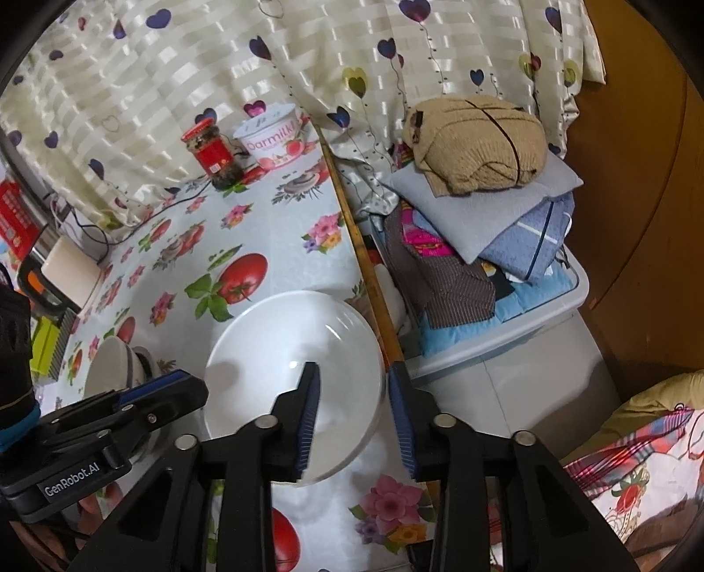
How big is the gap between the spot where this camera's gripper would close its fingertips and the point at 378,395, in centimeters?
1.9

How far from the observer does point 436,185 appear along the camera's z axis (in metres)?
0.458

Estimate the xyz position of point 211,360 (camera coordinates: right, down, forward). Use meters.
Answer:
(-0.089, 0.039, 0.153)

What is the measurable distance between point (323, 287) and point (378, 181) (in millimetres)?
435

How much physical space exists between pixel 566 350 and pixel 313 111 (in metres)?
1.029

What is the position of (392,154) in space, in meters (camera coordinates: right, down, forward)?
(0.096, -0.337, 0.560)

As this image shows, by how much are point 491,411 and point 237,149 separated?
0.988m

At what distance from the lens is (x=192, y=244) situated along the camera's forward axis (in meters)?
0.362

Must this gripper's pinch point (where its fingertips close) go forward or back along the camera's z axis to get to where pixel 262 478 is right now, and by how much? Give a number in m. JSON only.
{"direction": "back", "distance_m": 0.072}

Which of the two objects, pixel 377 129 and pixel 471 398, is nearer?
pixel 377 129

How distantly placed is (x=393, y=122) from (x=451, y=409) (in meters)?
0.806

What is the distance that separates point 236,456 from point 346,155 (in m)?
0.567

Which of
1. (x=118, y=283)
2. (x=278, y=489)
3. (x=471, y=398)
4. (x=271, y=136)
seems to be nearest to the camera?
(x=278, y=489)

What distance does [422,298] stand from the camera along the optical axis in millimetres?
519

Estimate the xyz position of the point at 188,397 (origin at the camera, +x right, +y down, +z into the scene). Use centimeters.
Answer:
(-8.9, 5.4, 12.2)

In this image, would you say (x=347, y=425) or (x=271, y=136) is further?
(x=271, y=136)

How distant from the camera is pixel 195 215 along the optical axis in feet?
1.379

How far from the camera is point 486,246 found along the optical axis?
1.426 feet

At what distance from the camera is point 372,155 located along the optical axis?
0.531 metres

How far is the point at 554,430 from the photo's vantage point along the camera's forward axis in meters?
0.603

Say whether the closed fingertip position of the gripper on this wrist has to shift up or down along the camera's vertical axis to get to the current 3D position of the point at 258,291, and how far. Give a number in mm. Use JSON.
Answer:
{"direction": "up", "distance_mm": 44}

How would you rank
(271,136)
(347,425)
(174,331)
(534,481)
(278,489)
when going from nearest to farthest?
(534,481)
(347,425)
(278,489)
(174,331)
(271,136)

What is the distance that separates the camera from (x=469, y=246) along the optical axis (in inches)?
17.11

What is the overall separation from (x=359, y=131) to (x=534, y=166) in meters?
0.346

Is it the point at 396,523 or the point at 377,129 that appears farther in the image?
the point at 377,129

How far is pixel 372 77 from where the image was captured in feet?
1.299

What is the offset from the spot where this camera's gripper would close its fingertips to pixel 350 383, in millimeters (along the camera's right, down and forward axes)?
(-2, 7, 8)
